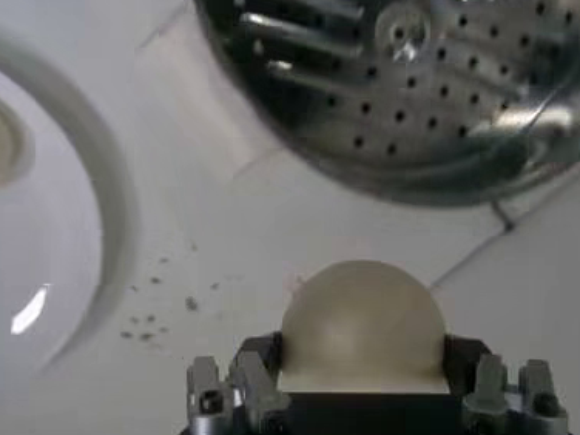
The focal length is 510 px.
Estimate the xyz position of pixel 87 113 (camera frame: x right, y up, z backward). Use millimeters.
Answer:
(-172, 89, -449)

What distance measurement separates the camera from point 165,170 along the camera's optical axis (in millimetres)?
473

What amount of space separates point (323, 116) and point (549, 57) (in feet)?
0.548

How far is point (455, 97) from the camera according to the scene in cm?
34.1

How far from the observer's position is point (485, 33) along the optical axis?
0.332 metres

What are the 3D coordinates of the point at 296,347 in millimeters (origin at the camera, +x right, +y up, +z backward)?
(4, -59, -230)

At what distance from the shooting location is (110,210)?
475 millimetres

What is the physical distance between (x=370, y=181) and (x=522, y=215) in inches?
13.43

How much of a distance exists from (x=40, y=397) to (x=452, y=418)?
48.5cm

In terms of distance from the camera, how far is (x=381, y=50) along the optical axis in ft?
1.067

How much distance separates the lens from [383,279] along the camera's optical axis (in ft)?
0.754

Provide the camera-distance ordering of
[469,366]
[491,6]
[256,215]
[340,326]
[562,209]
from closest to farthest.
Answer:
1. [469,366]
2. [340,326]
3. [491,6]
4. [256,215]
5. [562,209]

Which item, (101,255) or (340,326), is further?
(101,255)

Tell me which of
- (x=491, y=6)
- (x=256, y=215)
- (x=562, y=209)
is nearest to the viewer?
(x=491, y=6)

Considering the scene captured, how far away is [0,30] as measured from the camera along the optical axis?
0.421 meters

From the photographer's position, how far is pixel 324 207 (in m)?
0.506

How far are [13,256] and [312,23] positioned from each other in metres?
0.337

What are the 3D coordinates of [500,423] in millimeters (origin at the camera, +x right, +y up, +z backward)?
(62, -61, -143)

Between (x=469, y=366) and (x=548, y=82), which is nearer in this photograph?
(x=469, y=366)

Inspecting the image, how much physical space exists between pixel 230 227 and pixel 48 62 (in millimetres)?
206

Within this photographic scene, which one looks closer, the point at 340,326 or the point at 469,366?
the point at 469,366

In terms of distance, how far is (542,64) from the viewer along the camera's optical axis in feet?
1.113

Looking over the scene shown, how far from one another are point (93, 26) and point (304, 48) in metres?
0.209
